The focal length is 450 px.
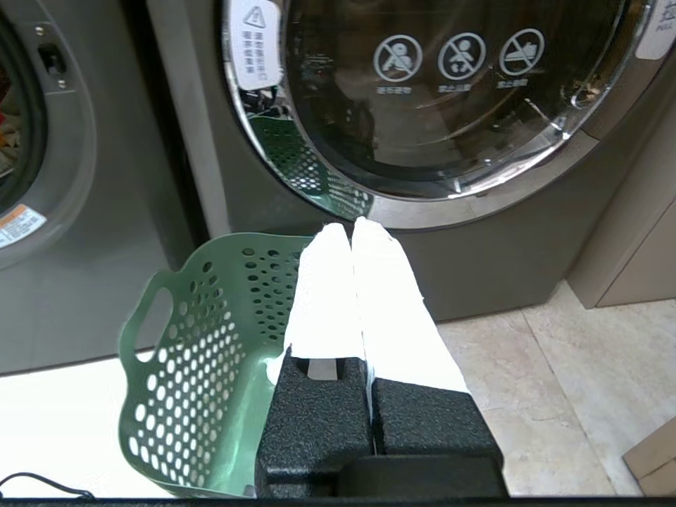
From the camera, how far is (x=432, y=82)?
52.3 centimetres

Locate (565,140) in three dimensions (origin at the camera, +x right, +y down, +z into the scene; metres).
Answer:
(0.289, -0.144, 0.596)

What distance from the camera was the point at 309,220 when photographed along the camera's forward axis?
64.9 cm

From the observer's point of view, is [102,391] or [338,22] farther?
[102,391]

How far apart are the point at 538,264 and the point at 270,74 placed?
1.874 ft

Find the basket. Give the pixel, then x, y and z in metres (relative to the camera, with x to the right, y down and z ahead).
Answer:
[198, 365], at (-0.202, 0.162, 0.648)

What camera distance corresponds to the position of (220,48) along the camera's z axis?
46.2cm

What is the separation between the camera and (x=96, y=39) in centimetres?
46.2

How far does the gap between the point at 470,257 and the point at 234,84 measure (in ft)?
1.53

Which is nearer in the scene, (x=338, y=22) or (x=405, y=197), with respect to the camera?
(x=338, y=22)

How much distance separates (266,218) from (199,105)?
18.4 cm

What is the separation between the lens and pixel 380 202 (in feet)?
2.05

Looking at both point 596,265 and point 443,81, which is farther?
point 596,265

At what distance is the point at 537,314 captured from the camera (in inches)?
35.94

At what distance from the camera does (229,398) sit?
73.1 centimetres

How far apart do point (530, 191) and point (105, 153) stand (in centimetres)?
56.3

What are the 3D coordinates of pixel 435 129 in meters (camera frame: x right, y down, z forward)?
(0.119, -0.153, 0.569)

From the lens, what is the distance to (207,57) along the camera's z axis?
469 millimetres
